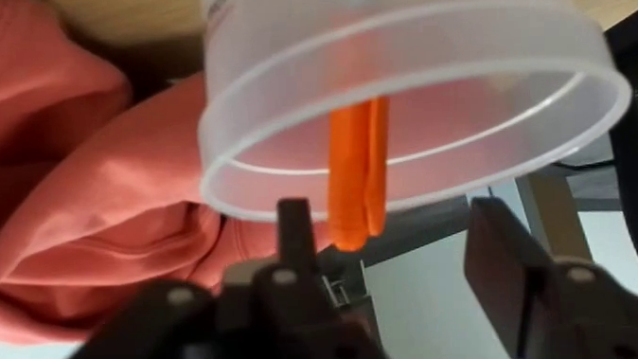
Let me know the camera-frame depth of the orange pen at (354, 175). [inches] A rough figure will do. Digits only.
6

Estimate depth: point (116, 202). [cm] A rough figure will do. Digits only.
29

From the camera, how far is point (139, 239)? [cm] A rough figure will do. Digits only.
37

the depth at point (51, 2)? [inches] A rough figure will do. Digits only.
10

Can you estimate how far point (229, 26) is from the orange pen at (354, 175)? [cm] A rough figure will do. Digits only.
5

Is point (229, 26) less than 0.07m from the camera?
No

